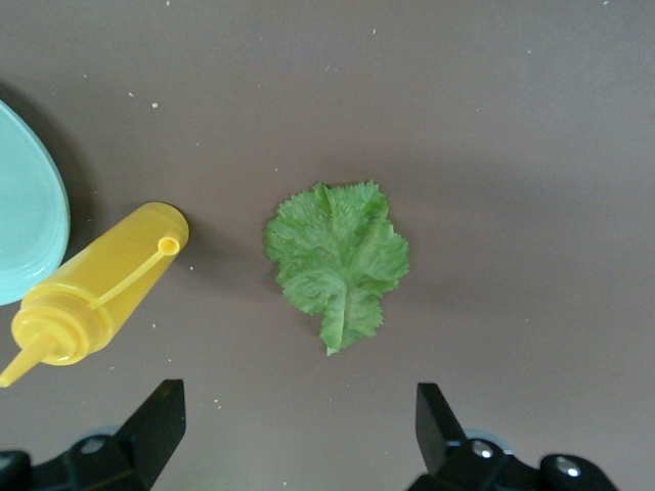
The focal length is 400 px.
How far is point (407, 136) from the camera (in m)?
0.307
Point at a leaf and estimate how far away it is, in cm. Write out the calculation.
Pixel: (340, 255)
Edges: (282, 288), (398, 234)
Size in the image = sqrt((398 - 282)**2 + (288 - 234)**2) = 128 px
Physical size ~ 10.7 cm
Distance from the camera = focal length * physical size / size in the image = 400 * 10.7 / 128 = 33.4 cm
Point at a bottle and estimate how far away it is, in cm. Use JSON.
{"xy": [72, 314], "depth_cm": 19.0}
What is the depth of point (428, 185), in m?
0.324
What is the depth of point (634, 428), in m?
0.447
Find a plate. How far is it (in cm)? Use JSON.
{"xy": [35, 217], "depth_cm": 32.0}
